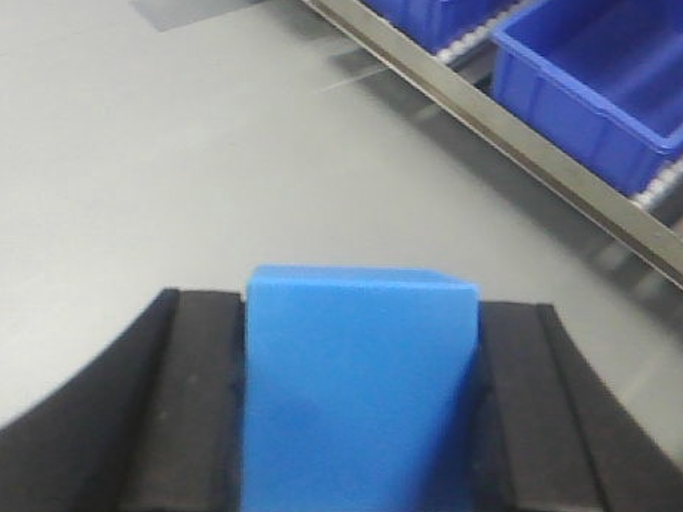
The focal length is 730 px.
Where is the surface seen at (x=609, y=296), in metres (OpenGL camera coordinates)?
(0.524, -0.077, -1.448)

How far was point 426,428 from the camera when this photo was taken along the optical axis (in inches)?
4.68

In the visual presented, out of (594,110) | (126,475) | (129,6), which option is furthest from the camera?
(129,6)

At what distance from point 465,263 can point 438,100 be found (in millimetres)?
371

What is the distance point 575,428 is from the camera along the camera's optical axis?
0.307 feet

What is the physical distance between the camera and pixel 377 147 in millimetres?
1622

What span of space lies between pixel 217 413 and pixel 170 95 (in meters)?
1.453

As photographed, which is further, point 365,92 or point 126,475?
point 365,92

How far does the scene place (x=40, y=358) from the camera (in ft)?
4.145

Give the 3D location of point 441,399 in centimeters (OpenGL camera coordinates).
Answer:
(1.6, -2.2, -11.7)

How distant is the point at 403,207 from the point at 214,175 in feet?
1.328

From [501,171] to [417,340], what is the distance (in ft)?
4.910

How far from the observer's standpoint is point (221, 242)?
1.387 m

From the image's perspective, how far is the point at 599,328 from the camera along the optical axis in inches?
54.34

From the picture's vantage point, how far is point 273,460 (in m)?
0.119

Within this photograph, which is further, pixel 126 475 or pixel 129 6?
pixel 129 6

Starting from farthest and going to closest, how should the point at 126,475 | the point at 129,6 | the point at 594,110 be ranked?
the point at 129,6
the point at 594,110
the point at 126,475

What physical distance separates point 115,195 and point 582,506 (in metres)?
1.340

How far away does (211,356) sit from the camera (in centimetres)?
10.3

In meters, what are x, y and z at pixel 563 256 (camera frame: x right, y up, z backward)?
(0.449, 0.001, -1.488)

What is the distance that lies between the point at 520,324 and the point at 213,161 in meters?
1.340

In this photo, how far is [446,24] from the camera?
1.497 m
